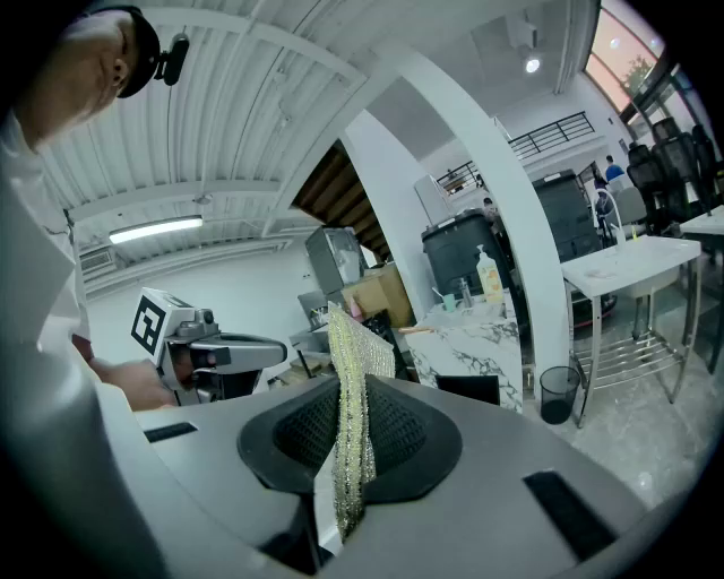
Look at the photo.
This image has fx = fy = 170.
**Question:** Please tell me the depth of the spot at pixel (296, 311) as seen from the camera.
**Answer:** 3.49 meters

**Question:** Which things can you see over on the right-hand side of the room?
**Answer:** A metal-legged table, office chairs, a small bin, a railing and windows.

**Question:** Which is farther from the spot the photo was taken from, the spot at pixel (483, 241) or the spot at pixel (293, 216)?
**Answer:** the spot at pixel (293, 216)

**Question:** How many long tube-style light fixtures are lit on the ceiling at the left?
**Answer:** There is one long light fixture lit there.

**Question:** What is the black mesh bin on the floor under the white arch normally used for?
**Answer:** It is normally used for holding trash.

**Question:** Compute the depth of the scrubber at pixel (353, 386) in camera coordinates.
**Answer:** 0.10 meters

